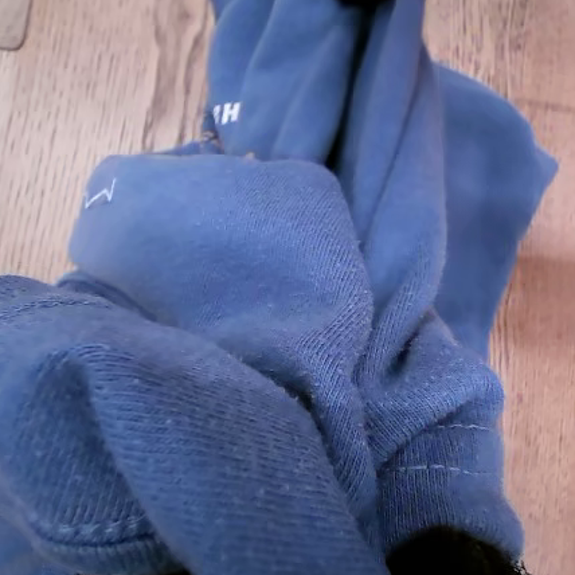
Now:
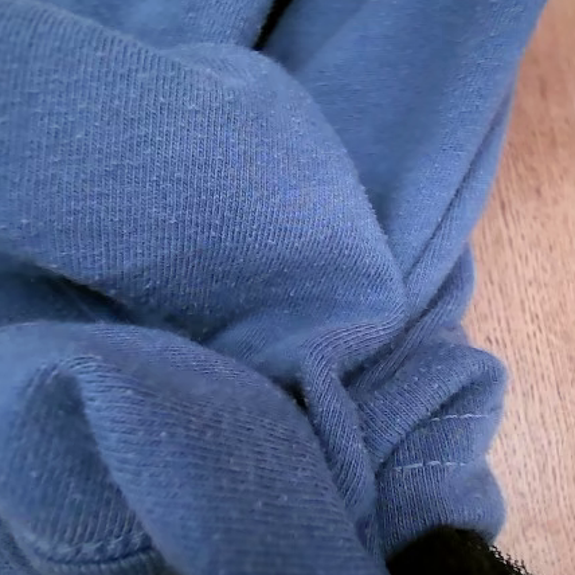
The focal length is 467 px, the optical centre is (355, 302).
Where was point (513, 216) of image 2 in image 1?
[566, 444]
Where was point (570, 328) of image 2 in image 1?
out of view
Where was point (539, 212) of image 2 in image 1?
out of view
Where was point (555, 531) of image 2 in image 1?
out of view
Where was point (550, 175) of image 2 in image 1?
out of view
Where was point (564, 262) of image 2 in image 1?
out of view
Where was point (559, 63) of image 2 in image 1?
out of view
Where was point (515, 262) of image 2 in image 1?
[559, 472]
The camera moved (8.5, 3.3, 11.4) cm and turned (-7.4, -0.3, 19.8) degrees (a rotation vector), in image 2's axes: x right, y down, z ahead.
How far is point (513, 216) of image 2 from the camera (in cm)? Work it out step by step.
In image 1: (566, 444)
Lens distortion: small
Corrected for the turn = (566, 444) rotated by (7.4, 0.3, -19.8) degrees = (590, 304)
Shift in y = 304 - 216 = 88 px
Pixels from centre = 304 - 302 = 2 px
Depth = (focal length · move down - pixels from centre · move ahead) / shift = (467 · 3.3 - 2 · 11.4) / 88 = (1541.1 - 22.8) / 88 = 1518.3 / 88 = 17.3 cm
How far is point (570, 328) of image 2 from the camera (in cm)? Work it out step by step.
In image 1: out of view, so can't triangulate
Depth ≈ 18.3 cm
